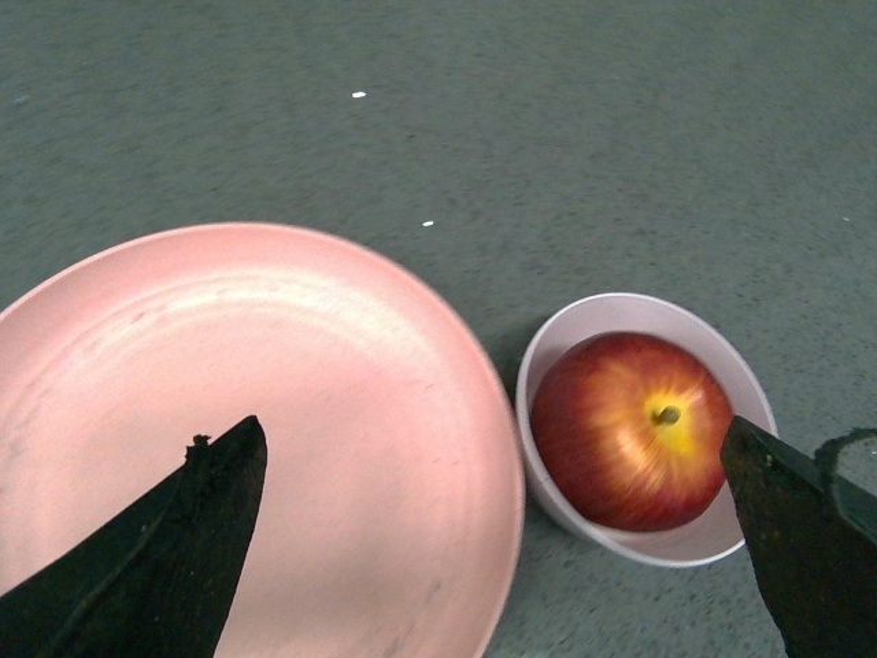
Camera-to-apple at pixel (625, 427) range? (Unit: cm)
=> Around 20.2 centimetres.
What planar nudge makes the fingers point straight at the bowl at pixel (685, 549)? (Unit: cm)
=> It needs 8.7 centimetres to the right and 11.2 centimetres down.
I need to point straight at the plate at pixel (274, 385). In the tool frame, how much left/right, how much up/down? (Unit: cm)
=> To line the gripper up with the plate at pixel (274, 385) in its own frame, it should move 8.2 centimetres to the left and 7.3 centimetres down.
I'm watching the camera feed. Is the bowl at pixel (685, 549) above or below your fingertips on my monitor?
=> In the picture, the bowl at pixel (685, 549) is below the fingertips.
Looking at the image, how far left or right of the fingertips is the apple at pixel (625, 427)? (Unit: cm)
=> Looks like 5.9 centimetres to the right.
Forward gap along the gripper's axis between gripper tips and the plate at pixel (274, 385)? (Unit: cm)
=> 12.0 centimetres along the approach axis.
